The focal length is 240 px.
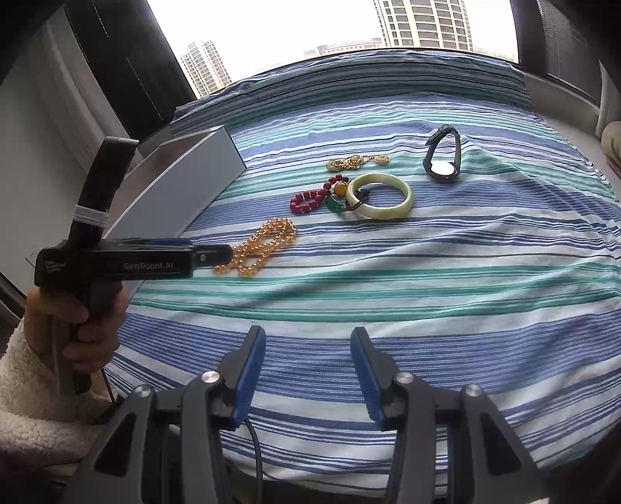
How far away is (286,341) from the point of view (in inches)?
7.76

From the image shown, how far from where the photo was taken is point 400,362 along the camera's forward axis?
0.523 feet

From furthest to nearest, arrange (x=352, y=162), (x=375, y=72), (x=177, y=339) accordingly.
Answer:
(x=375, y=72)
(x=352, y=162)
(x=177, y=339)

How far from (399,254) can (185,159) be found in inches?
12.91

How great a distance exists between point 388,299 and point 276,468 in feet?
0.55

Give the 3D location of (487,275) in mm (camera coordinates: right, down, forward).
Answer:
(162, 7, 171)

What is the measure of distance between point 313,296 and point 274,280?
46 mm

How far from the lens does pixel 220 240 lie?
1.007ft

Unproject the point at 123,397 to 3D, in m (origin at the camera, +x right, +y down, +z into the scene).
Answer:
(-0.234, 0.165, 0.201)

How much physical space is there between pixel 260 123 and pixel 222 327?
0.60 m

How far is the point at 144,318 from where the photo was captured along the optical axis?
26.5 cm

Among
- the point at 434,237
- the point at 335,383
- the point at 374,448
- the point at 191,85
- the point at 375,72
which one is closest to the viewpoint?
the point at 374,448

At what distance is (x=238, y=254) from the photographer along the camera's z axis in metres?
0.27

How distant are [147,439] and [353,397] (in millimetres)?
142

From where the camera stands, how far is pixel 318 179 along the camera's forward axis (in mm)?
322

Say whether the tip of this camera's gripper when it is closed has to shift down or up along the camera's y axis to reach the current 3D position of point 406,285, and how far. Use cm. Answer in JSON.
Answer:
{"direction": "up", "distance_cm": 2.1}

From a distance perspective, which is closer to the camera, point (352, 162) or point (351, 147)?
point (352, 162)

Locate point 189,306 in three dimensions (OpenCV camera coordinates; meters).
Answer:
(-0.137, 0.046, 0.252)

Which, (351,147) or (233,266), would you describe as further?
(351,147)

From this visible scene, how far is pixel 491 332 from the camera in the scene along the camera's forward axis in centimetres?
14.3

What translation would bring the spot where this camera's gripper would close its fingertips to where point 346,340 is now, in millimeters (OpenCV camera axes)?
(30, 22, 53)

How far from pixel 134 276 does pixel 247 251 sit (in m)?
0.15

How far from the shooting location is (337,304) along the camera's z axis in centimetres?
20.3

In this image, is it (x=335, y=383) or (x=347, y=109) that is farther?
(x=347, y=109)

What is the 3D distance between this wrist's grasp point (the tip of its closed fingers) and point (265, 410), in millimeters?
92

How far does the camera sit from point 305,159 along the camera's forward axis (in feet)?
1.21

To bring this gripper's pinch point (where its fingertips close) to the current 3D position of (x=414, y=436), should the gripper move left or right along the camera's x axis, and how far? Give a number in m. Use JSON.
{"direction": "right", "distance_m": 0.029}
